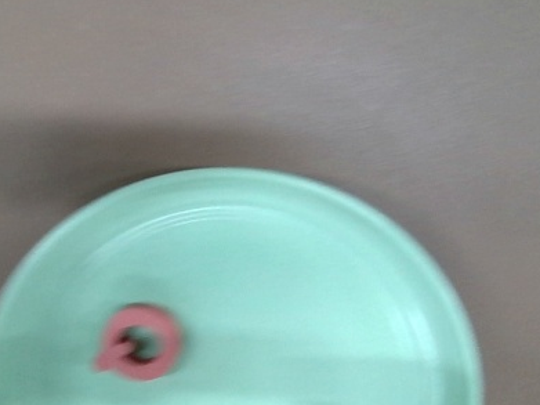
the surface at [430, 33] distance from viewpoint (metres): 0.214
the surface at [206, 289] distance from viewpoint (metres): 0.220
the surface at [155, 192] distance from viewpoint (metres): 0.196
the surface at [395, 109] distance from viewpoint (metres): 0.217
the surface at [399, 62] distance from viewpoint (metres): 0.215
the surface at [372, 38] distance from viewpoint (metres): 0.213
